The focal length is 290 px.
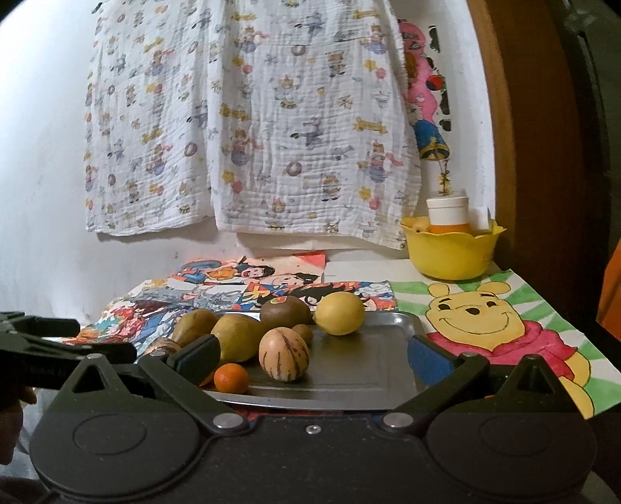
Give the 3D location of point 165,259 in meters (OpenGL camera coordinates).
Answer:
(-0.422, 0.023, -0.750)

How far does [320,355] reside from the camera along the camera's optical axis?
0.317m

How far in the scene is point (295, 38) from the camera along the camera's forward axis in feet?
1.702

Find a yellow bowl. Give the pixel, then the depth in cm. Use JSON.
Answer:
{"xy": [452, 248], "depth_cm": 45.0}

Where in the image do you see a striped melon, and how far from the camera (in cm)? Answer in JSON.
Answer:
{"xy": [284, 359], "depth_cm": 25.7}

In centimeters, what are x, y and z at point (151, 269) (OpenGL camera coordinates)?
(-48.3, -0.6, -76.6)

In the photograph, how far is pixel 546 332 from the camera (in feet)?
0.931

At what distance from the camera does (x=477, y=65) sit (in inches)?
18.27

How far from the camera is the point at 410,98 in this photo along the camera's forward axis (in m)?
0.547

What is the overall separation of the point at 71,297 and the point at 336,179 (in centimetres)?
111.2

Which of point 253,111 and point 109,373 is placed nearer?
point 109,373

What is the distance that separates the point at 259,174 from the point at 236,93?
20.7cm

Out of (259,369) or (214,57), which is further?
(214,57)

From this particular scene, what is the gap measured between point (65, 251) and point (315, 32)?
3.638 ft

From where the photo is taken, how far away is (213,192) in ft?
2.009

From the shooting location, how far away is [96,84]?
23.28 inches

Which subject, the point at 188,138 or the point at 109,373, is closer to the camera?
the point at 109,373

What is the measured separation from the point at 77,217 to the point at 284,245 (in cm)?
77.1

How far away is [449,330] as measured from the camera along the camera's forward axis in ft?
1.126

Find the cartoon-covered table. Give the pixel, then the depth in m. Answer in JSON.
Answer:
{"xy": [543, 310], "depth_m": 0.334}
